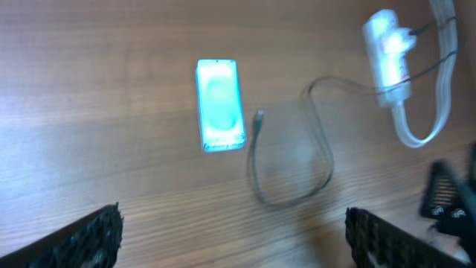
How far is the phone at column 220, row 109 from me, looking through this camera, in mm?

404 mm.

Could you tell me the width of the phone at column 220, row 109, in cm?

7.4 cm.

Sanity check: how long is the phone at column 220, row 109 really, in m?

0.156 m.

